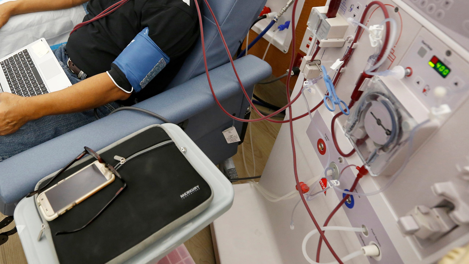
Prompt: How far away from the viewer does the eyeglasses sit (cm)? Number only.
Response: 55.0

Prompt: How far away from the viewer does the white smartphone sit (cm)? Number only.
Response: 51.8

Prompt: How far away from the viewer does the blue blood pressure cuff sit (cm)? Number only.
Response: 74.7

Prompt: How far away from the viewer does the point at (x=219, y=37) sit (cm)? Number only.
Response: 80.0

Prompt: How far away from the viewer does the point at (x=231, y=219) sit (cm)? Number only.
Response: 96.8

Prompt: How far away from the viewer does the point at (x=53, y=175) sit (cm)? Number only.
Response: 55.8

